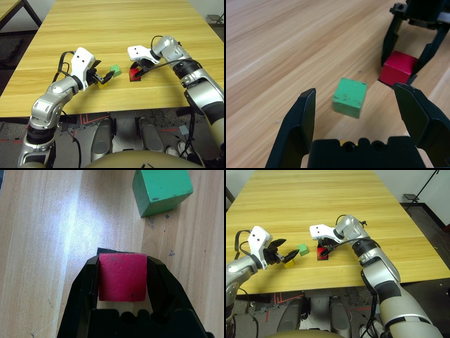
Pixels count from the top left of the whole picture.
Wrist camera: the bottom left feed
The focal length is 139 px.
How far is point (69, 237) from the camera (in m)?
0.156
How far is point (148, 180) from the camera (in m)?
0.123
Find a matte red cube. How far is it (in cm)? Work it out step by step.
Location: (122, 278)
Opposite edges: (122, 253), (122, 301)
Size in pixels = 301 - 253 = 48 px
Real size ≈ 4.1 cm
Distance = focal length · real size / size in pixels = 139 · 4.1 / 48 = 11.9 cm
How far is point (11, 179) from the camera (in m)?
0.158
